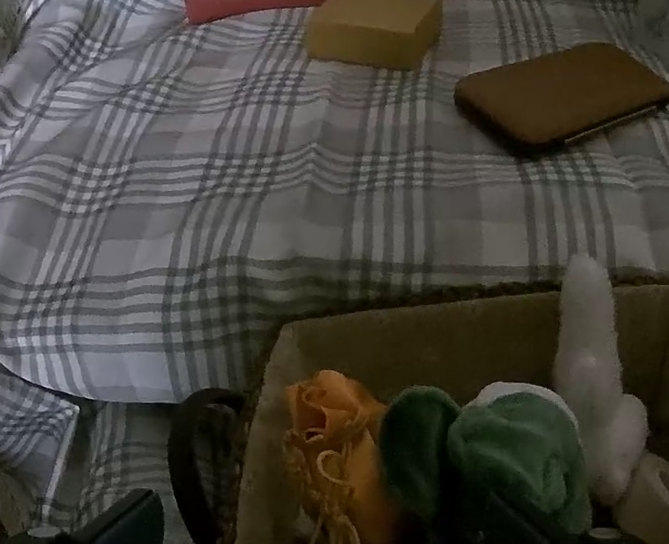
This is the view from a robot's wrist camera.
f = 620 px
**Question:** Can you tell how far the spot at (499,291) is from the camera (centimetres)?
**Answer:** Maybe 30 centimetres.

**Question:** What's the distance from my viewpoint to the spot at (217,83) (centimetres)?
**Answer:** Approximately 45 centimetres.

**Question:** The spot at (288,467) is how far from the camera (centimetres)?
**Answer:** Maybe 22 centimetres.

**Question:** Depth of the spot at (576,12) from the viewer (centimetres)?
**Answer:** Its depth is about 50 centimetres.

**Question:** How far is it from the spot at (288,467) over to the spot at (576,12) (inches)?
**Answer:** The distance is about 19 inches.

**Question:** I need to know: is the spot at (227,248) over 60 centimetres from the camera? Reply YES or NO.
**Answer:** NO

